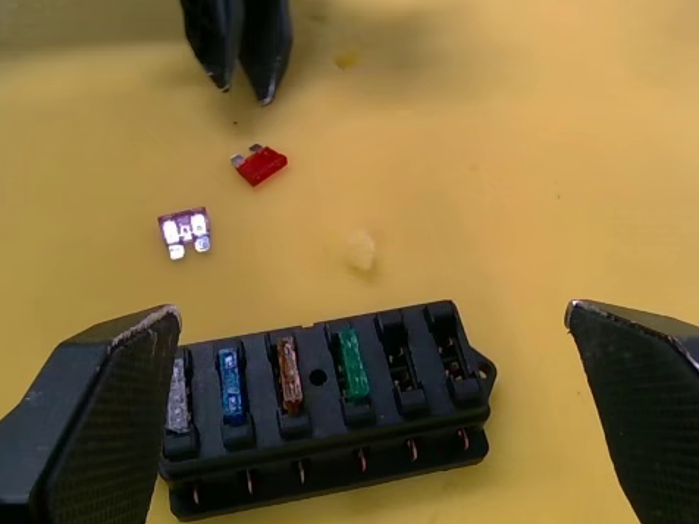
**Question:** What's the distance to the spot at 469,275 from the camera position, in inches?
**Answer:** I'd estimate 8.5 in.

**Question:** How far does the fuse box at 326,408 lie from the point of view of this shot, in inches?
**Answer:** Estimated at 6.1 in.

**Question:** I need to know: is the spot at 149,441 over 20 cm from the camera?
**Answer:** No

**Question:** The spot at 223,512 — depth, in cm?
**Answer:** Maybe 15.8 cm.

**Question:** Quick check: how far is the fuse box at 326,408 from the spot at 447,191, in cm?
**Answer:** Close to 11.7 cm.

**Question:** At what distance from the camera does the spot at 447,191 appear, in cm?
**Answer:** Maybe 23.7 cm.

